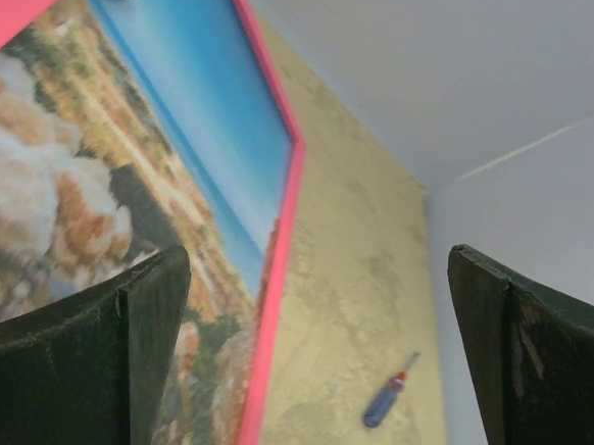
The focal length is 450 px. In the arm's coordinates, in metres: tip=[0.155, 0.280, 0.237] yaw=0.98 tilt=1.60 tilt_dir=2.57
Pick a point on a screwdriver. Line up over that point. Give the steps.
Screwdriver: pixel (389, 394)
Spot straight below the gripper: (50, 400)
Error right in the picture ≈ 0.369 m
Error up in the picture ≈ 0.090 m
Picture right, in the arm's axes = (cos(yaw), sin(yaw)) = (cos(0.98), sin(0.98)) = (0.557, 0.830)
Picture up, in the arm's axes = (-sin(yaw), cos(yaw)) = (-0.830, 0.557)
Move = error right · picture right + error up · picture up = 0.369 · (0.557, 0.830) + 0.090 · (-0.830, 0.557) = (0.131, 0.356) m
New position = tip + move = (0.155, 0.280) + (0.131, 0.356) = (0.286, 0.636) m
Distance to move = √(0.131² + 0.356²) = 0.379 m
Lined up to begin with (within 0.02 m)? 0.379 ≥ 0.02, so no
